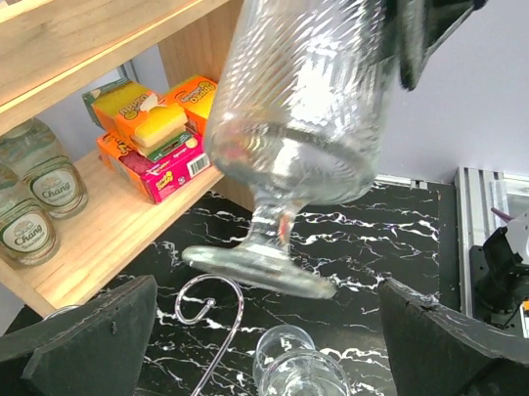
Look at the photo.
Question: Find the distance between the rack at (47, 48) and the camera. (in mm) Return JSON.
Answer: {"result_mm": 291}

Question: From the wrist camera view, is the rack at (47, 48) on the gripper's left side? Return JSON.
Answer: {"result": true}

